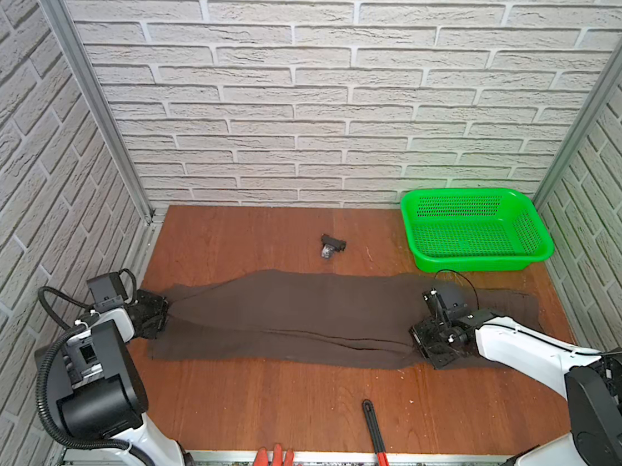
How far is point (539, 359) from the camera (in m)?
0.55
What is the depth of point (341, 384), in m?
0.90
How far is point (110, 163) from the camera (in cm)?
107.8
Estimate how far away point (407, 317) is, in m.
0.98
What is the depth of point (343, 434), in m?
0.83
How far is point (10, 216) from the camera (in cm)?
71.2
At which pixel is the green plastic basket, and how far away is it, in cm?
(493, 229), 121.9 cm
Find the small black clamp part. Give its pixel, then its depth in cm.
(329, 245), 113.9 cm
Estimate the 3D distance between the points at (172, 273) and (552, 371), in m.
0.93
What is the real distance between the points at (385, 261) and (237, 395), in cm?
53.0
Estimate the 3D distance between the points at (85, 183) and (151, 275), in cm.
28.6
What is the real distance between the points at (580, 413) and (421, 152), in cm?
80.6
